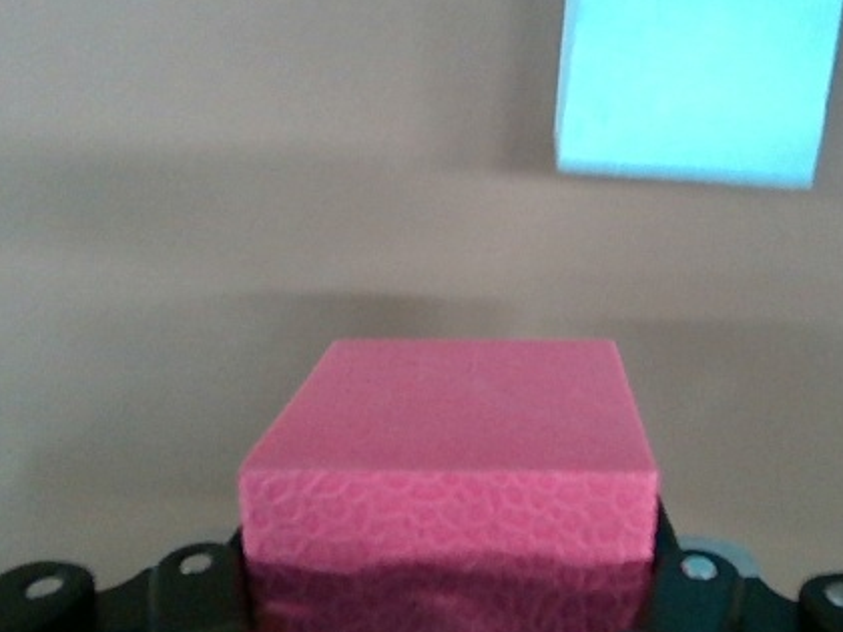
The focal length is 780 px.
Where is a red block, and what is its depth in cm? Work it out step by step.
Position in the image: (446, 498)
Opposite edges: (243, 517), (655, 517)
Apparent size = 655 - 243 = 412 px
Real size ≈ 6.1 cm
Distance from the camera = focal length × real size / apparent size = 780 × 6.1 / 412 = 11.5 cm
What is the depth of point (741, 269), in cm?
23.7
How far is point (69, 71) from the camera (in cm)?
22.6
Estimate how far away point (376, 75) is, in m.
0.224
